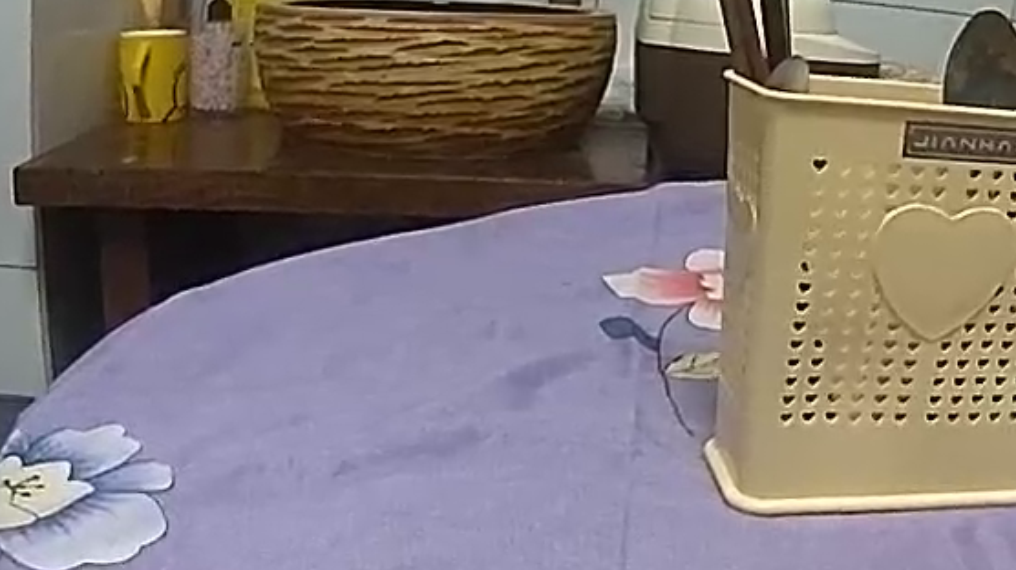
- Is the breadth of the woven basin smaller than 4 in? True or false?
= false
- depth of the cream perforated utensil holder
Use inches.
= 14.9
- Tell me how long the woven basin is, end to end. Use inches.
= 13.6
